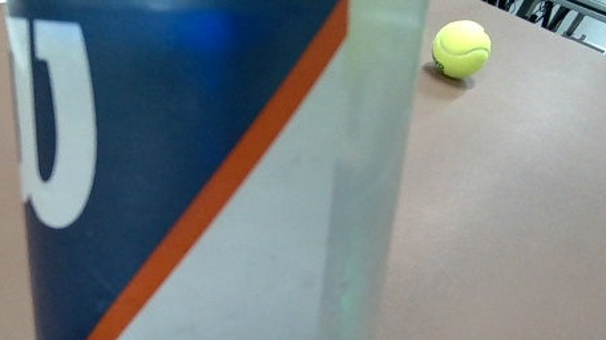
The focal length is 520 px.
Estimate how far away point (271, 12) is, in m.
0.067
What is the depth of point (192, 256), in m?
0.076
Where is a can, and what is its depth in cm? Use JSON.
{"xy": [215, 39], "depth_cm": 6.7}
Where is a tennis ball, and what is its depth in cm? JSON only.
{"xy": [460, 43], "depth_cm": 60.1}
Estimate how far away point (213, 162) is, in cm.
7.2
